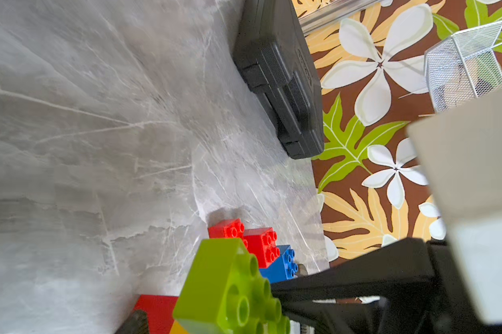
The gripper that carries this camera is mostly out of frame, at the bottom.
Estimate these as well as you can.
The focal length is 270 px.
Euclidean distance, fingertips → the lime brick @ (226, 310), in metres?
Answer: 0.007
